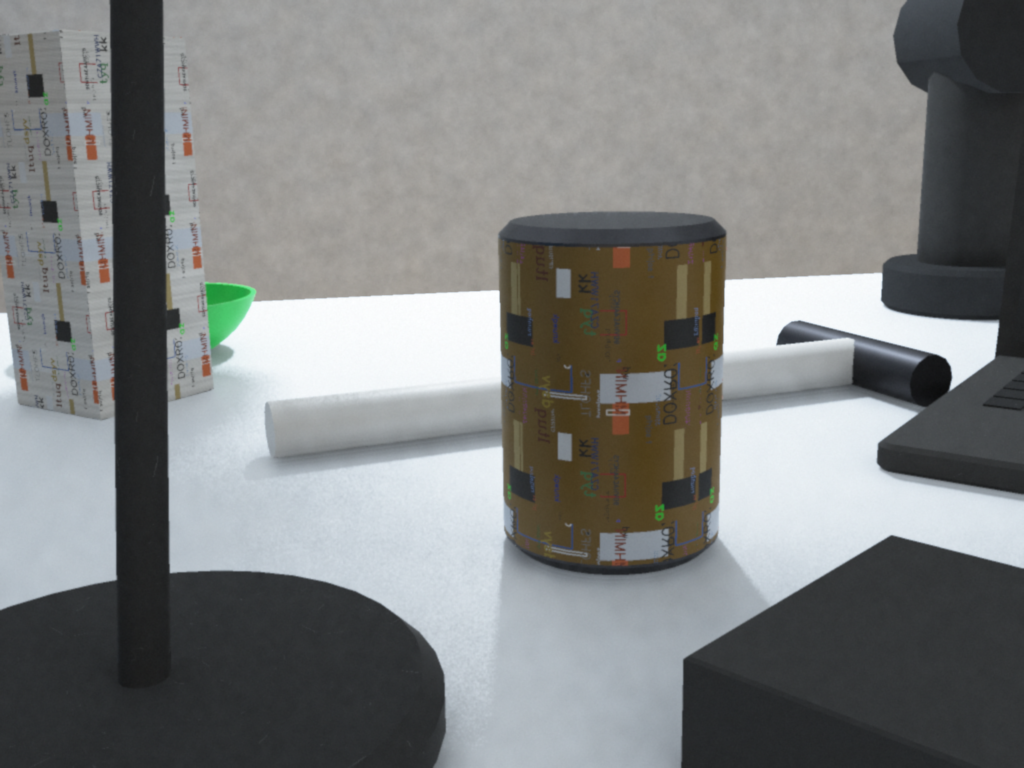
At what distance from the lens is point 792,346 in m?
0.57

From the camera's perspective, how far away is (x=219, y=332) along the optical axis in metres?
0.68

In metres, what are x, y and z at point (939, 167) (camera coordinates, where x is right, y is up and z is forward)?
(0.307, 0.155, 0.790)

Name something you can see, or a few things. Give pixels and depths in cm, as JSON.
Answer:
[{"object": "hammer", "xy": [482, 396], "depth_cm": 50.3}, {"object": "box", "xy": [77, 223], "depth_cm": 52.8}]

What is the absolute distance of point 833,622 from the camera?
9.88 inches

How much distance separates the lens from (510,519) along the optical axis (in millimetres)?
369

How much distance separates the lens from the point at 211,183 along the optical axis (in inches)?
141.27

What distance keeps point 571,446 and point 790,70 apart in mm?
3587

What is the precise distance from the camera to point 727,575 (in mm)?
350

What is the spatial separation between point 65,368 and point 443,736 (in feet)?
1.25

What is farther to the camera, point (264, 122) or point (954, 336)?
point (264, 122)

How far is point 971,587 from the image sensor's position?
268 mm

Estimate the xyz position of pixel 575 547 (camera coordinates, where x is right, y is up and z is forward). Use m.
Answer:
(0.020, -0.052, 0.348)

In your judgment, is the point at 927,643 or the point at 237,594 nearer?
the point at 927,643

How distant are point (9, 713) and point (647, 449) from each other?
18.8cm

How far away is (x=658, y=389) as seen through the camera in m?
0.34

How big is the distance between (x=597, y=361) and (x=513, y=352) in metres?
0.03

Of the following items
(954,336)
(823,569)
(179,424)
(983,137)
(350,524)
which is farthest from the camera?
(983,137)
